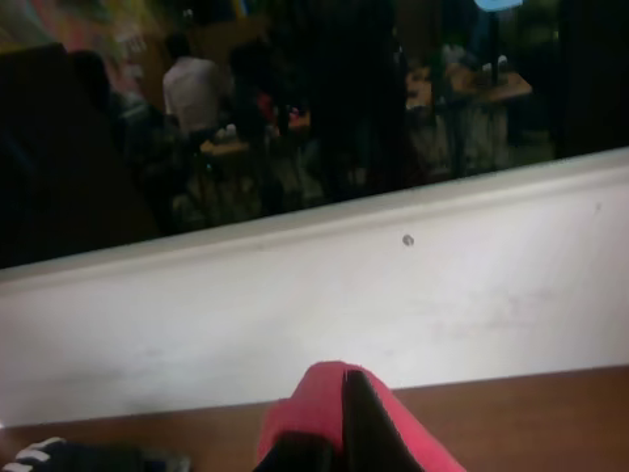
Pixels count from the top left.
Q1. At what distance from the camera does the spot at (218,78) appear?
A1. It's about 63.1 cm away.

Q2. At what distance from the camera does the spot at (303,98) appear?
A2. It's about 62.7 cm away.

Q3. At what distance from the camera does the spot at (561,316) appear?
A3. It's about 68.9 cm away.

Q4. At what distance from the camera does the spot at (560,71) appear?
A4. It's about 55.6 cm away.

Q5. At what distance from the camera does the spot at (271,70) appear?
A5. It's about 61.3 cm away.

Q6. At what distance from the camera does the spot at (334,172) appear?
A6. It's about 67.5 cm away.

